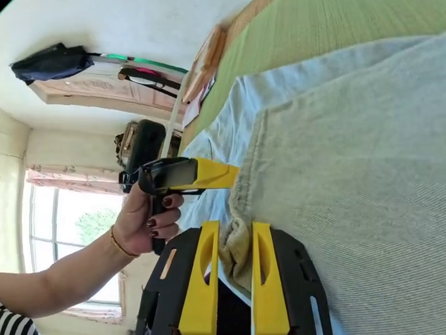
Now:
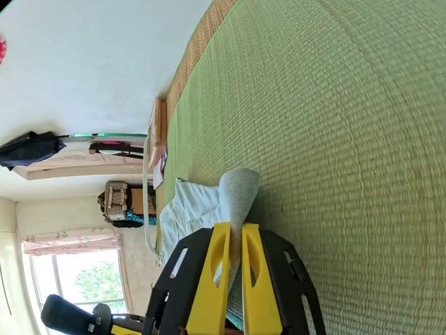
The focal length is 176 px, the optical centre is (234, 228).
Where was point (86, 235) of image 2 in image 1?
[95, 174]
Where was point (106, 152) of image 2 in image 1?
[137, 80]
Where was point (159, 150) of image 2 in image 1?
[205, 77]
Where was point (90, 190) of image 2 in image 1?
[110, 129]
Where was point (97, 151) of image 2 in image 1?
[127, 78]
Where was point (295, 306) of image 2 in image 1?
on the gripper
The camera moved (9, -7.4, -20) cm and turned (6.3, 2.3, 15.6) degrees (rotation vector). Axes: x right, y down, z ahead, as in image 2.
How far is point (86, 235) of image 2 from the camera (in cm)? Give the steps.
Match in image 1: (95, 174)
Lens distortion: too large to triangulate
Depth by eye: about 207.2 cm
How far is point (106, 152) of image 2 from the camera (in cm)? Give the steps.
Match in image 1: (137, 80)
Lens distortion: too large to triangulate
Depth by eye: about 101.8 cm
